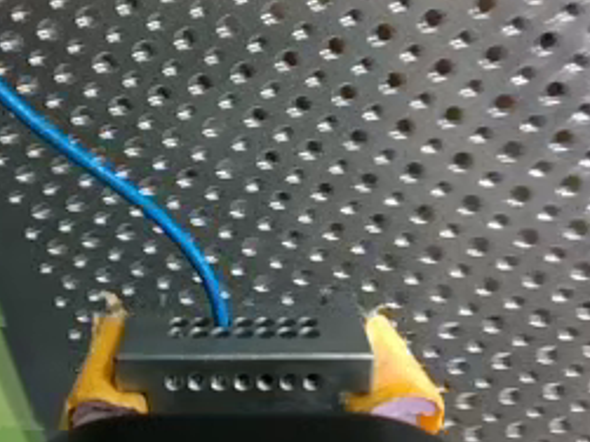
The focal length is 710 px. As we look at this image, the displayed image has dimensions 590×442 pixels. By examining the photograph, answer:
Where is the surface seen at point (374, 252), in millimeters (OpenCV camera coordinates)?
(37, 15, 332)

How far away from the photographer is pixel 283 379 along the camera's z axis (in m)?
0.113

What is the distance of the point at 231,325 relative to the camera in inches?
4.67

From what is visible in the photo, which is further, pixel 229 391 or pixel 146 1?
pixel 146 1

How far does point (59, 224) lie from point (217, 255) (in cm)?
8.1

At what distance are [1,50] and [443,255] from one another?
0.223 metres

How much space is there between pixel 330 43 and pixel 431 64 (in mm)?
42

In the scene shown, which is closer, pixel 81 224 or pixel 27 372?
pixel 81 224

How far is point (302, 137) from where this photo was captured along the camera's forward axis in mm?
316

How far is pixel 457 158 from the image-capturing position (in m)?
0.316

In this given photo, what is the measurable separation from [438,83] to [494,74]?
2.2 centimetres

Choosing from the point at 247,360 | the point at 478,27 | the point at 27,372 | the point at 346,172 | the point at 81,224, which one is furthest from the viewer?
the point at 27,372

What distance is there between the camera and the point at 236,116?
316 millimetres

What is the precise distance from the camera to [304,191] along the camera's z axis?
1.066 feet

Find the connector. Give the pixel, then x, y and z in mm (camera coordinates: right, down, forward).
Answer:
(247, 349), at (-8, 21, 113)

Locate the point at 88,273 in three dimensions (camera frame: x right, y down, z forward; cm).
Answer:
(-10.6, 2.7, 35.5)

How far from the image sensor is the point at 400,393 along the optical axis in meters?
0.114

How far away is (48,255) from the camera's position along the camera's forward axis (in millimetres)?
354
